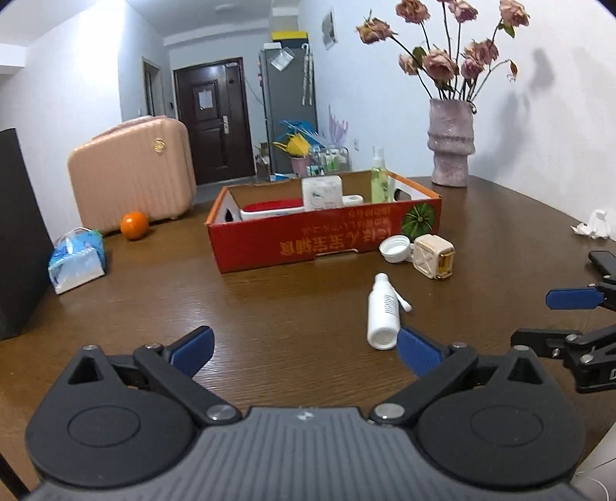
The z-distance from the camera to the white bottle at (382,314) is 23.3 centimeters.
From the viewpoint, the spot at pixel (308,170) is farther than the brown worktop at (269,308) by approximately 223.4 centimeters.
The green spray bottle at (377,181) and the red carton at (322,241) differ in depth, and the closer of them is the red carton.
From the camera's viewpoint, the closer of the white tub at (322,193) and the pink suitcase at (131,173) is the white tub.
